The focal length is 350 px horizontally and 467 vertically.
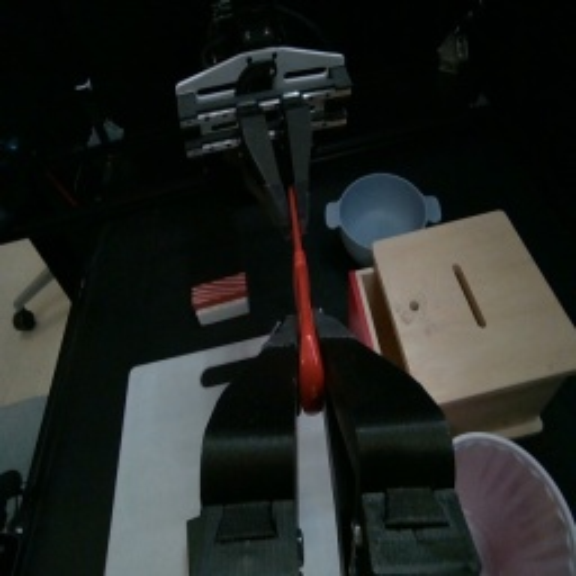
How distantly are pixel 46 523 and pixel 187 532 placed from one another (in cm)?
17.9

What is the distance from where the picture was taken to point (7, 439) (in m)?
0.71

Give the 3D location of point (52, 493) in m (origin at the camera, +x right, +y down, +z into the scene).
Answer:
(-0.263, 0.170, 0.386)

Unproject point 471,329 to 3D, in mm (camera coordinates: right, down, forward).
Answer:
(158, 27, 307)

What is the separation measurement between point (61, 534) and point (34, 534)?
0.101 ft

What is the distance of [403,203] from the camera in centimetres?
50.2

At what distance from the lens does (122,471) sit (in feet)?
1.27

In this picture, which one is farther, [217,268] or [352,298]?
[217,268]

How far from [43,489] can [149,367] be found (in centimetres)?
14.5

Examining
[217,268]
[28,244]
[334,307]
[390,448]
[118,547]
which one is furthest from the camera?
[28,244]

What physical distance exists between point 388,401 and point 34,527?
1.469 ft

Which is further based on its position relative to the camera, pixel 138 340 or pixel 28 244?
pixel 28 244

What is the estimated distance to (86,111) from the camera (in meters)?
0.60

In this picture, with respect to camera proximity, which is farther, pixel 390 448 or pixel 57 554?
pixel 57 554

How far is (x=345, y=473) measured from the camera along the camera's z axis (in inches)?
4.14

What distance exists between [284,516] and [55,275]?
42.13 inches

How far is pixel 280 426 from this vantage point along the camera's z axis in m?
0.07

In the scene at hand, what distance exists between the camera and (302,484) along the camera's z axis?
0.36 m

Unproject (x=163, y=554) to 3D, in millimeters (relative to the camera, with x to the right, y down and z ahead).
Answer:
(-125, 196, 342)

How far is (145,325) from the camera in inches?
19.28

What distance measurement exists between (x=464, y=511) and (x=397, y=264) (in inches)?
6.94

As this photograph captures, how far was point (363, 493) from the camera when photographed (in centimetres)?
7.2

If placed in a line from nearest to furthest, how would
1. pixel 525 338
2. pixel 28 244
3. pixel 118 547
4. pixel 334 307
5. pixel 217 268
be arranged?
pixel 525 338 < pixel 118 547 < pixel 334 307 < pixel 217 268 < pixel 28 244
